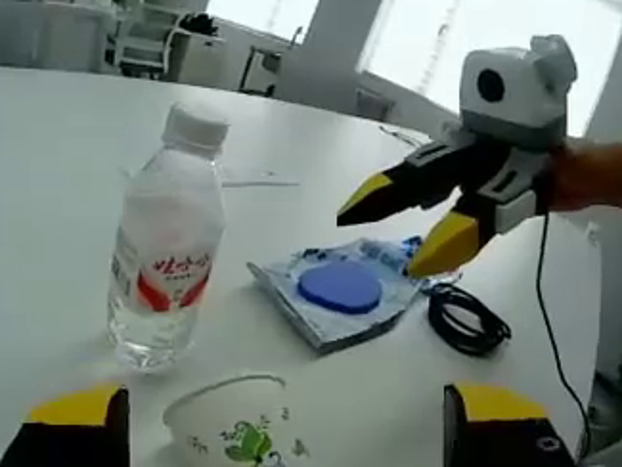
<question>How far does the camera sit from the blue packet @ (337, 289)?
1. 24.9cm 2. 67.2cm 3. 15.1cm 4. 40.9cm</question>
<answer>4.</answer>
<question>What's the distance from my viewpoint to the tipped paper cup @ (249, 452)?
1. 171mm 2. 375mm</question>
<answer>1.</answer>
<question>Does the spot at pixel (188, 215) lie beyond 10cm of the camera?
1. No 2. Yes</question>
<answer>2.</answer>
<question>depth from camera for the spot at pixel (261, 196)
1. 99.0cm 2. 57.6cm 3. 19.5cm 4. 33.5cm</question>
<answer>2.</answer>
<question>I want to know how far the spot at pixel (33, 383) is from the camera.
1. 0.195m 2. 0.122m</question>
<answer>1.</answer>
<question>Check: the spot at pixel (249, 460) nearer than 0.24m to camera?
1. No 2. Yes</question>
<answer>2.</answer>
